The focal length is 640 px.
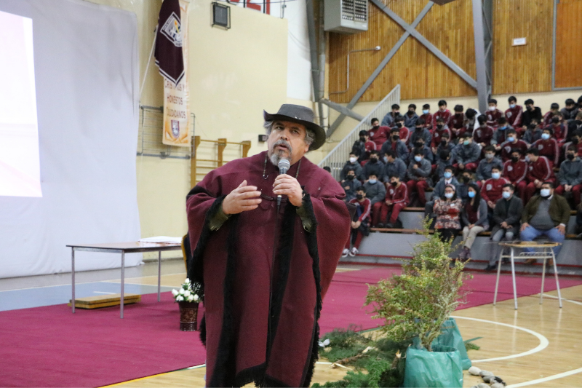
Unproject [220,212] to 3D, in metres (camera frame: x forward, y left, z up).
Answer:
(2.48, 0.28, -0.07)

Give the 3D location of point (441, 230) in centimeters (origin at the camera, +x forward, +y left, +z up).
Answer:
(1120, -266, -64)

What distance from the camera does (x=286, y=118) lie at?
261 cm

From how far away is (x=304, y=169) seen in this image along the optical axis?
276cm

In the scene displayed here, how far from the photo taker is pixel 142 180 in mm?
11539

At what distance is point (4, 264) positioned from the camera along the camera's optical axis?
8906 millimetres

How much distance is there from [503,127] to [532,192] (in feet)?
6.98

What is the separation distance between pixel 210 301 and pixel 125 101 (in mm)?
8815

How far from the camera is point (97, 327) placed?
5.28m

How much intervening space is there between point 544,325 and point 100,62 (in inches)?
311

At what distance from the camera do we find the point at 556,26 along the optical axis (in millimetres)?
13570

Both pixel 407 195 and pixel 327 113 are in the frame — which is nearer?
pixel 407 195

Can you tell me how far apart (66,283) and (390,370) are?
617 centimetres

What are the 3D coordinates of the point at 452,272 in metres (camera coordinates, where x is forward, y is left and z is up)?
(3.53, -0.90, -0.44)

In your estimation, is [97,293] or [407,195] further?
[407,195]

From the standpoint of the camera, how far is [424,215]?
39.4ft

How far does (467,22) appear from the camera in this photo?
48.4 feet

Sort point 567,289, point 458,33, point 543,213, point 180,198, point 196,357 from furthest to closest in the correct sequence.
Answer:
1. point 458,33
2. point 180,198
3. point 543,213
4. point 567,289
5. point 196,357

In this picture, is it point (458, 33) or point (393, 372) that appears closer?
point (393, 372)

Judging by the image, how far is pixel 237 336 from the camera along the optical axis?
252 centimetres

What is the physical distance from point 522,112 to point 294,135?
1151 cm

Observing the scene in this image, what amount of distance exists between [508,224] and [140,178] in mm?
6454

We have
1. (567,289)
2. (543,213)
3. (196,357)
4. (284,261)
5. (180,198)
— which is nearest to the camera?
(284,261)
